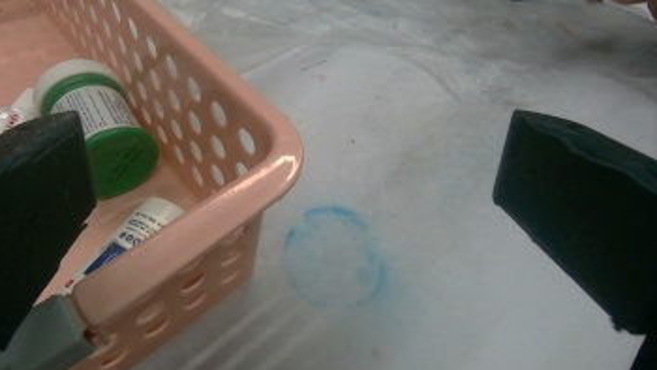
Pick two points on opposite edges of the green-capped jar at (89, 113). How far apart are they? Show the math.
Actual span ≈ 6.5 cm
Opposite edges: (56, 66), (139, 184)
Span in pixels = √((139 - 56)² + (184 - 66)²) = 144 px
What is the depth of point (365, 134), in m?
0.224
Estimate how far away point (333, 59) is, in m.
0.267
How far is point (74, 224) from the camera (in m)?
0.078
